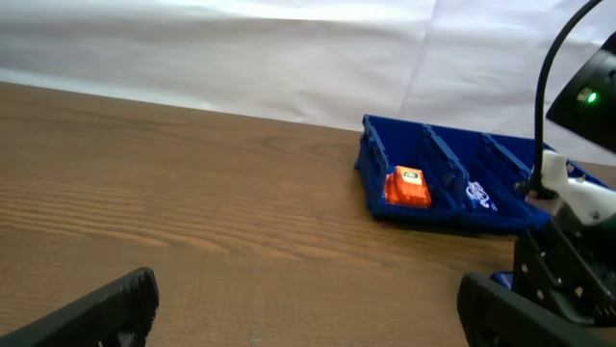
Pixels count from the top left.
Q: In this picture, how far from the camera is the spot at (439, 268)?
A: approximately 34.1 cm
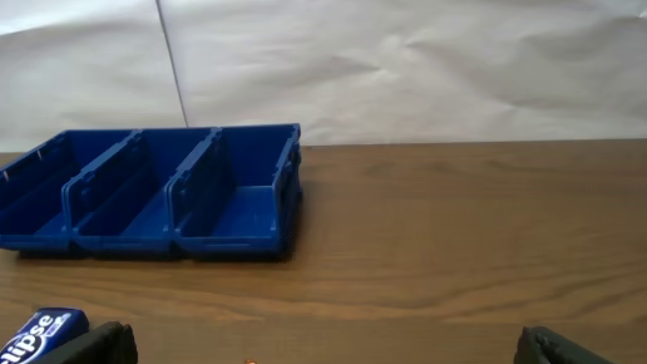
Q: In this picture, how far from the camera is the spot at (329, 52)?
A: approximately 54.6 cm
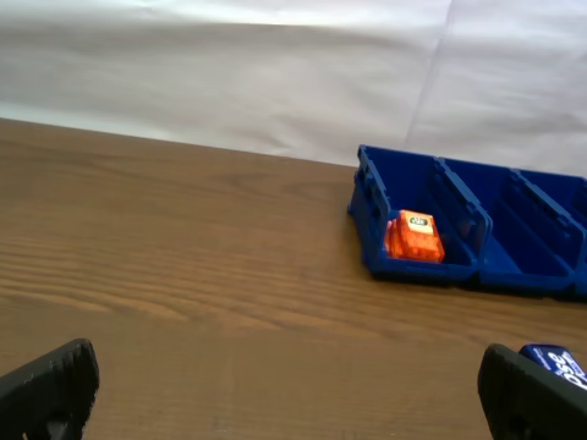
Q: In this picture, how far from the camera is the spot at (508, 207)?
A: approximately 48.8 cm
